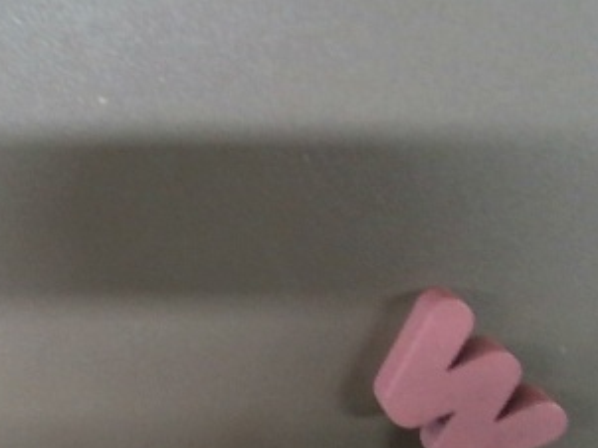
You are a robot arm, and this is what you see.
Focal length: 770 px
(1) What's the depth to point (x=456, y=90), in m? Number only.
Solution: 0.142
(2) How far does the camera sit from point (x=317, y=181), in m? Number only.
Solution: 0.141
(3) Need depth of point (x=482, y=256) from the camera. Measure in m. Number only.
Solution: 0.149
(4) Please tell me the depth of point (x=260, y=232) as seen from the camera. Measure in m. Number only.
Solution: 0.141
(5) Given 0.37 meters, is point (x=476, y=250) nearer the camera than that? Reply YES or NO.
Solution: YES
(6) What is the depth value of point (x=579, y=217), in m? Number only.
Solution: 0.151
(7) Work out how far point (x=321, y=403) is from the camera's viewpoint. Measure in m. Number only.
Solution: 0.150
